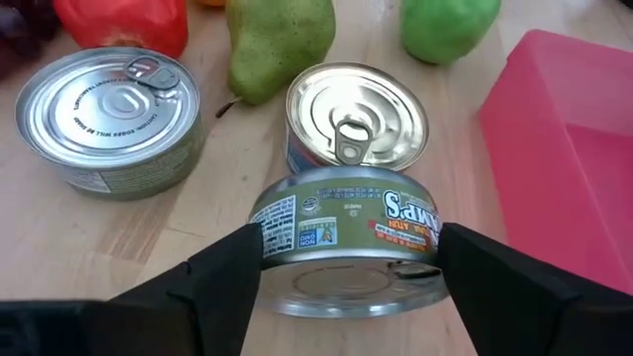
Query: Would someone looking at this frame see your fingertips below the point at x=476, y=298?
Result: No.
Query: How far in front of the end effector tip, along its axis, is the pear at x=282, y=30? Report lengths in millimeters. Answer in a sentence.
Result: Ignoring sideways offset, the pear at x=282, y=30 is ahead of the fingertips along the gripper's pointing direction by 127 millimeters.
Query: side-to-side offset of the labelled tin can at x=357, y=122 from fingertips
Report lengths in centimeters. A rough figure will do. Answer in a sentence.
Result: The left/right displacement of the labelled tin can at x=357, y=122 relative to the tool tip is 1 centimeter to the right.
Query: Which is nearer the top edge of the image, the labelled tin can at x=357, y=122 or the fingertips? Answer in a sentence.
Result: The labelled tin can at x=357, y=122 is nearer the top of the image than the fingertips.
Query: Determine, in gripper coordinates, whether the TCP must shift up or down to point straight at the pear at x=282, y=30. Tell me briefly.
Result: Move the gripper up.
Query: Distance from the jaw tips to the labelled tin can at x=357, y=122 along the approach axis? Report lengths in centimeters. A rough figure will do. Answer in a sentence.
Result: The approach depth from the fingertips to the labelled tin can at x=357, y=122 is about 9 centimeters.
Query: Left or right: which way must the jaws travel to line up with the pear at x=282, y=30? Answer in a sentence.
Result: To center on the pear at x=282, y=30, the arm must translate left.
